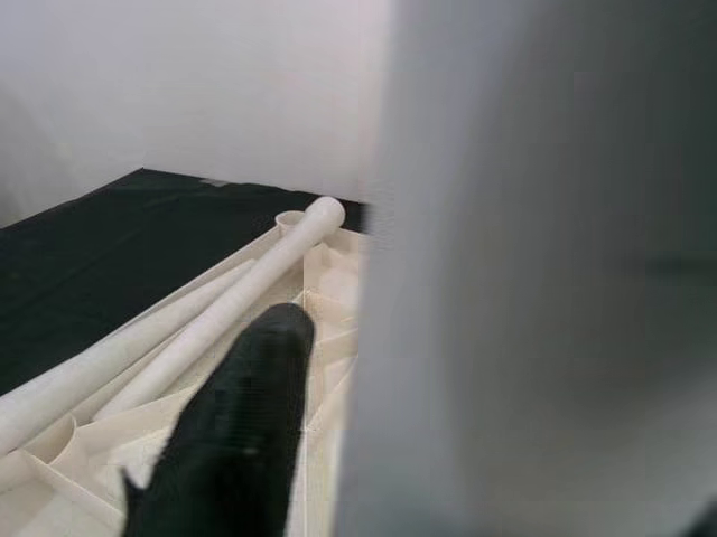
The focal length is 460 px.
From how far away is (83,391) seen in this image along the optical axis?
0.393m

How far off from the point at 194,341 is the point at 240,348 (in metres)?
0.397

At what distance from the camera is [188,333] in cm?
45.4

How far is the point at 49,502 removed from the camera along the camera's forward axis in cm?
32.7

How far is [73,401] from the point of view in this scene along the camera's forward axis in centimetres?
38.6

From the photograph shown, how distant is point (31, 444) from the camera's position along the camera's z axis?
0.356 m

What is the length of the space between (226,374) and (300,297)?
46.5 centimetres

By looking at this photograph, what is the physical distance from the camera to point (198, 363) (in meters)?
0.443

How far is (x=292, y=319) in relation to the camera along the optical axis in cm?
9.4

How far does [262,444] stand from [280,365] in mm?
15

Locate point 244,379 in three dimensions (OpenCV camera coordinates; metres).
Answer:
(-0.019, 0.017, 0.073)

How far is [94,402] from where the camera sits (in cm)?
39.0

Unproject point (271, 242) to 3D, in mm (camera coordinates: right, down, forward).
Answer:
(-115, -38, 582)

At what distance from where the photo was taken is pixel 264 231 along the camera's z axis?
0.708 m

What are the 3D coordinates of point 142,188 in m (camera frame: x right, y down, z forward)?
(-0.386, -0.148, 0.804)
